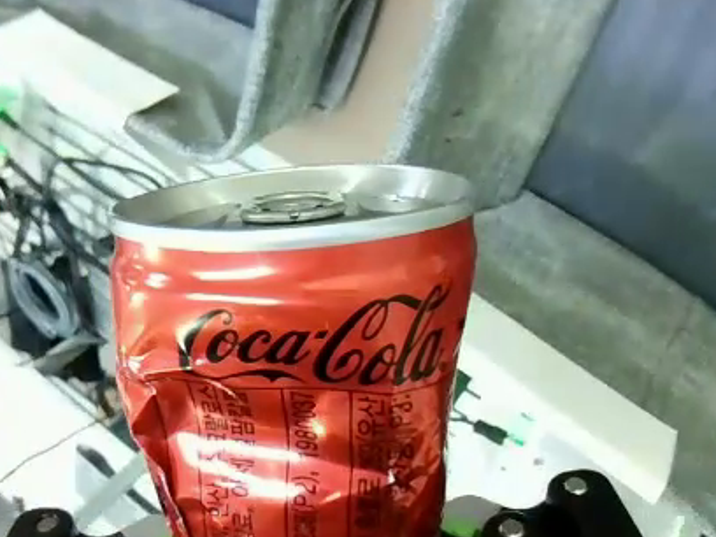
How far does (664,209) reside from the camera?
0.271m

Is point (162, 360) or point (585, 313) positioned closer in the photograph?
point (162, 360)

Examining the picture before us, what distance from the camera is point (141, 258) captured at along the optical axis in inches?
3.54

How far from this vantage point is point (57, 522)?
0.112m

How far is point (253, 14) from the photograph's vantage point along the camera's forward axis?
328 mm

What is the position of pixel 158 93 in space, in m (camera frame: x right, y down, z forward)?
(-0.098, -0.089, 0.302)

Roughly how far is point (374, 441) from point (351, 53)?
245 mm

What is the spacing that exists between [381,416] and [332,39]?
8.73 inches

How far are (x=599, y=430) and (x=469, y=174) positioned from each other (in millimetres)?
127

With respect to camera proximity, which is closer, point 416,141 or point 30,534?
point 30,534

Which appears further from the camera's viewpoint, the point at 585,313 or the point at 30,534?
the point at 585,313

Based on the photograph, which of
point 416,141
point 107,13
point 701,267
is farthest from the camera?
point 107,13

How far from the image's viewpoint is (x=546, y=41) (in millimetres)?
249

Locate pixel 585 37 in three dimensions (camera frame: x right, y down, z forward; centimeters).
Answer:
(9.7, -9.7, 24.8)

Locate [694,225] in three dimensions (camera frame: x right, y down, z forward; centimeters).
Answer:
(15.4, -2.1, 26.6)

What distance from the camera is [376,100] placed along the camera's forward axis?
326 millimetres

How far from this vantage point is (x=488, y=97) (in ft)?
0.871

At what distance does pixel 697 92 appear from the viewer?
241 millimetres

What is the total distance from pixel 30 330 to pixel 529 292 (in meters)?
0.842

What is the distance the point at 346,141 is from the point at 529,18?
134 mm

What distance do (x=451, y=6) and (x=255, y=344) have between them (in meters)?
0.142

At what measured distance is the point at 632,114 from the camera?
0.260 metres

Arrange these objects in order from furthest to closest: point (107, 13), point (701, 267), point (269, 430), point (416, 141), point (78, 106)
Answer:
1. point (107, 13)
2. point (78, 106)
3. point (701, 267)
4. point (416, 141)
5. point (269, 430)
